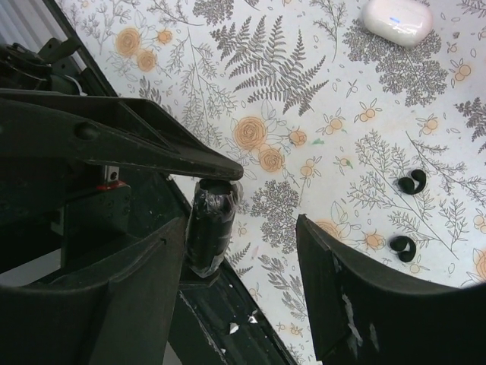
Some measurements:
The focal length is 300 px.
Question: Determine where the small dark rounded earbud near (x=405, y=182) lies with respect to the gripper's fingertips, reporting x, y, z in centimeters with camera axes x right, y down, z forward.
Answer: (16.5, -2.2, 14.9)

